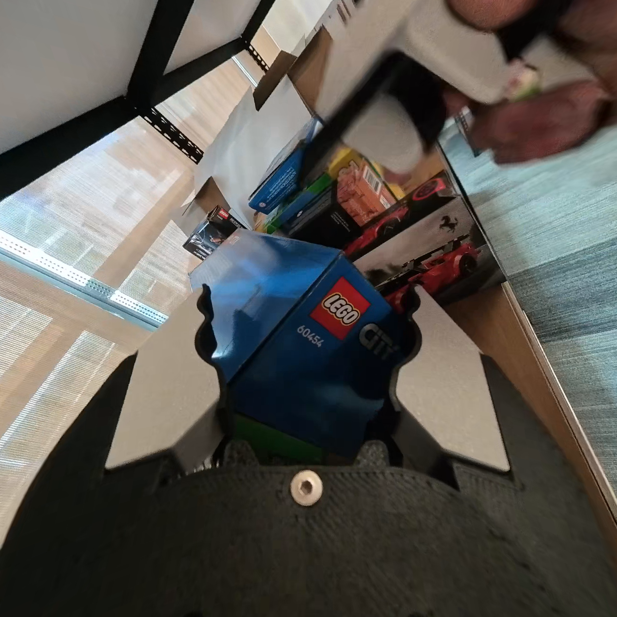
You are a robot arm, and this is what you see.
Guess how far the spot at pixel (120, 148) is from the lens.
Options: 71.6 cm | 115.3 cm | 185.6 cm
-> 71.6 cm
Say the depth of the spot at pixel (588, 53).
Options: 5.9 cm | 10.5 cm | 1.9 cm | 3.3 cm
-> 10.5 cm
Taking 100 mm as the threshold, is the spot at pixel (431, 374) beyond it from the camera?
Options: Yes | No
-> No
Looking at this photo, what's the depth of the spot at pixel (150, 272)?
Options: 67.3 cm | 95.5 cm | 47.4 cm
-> 67.3 cm
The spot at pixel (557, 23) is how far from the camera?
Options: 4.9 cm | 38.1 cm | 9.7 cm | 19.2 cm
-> 9.7 cm
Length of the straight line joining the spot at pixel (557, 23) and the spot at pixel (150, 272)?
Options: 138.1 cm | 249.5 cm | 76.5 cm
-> 76.5 cm
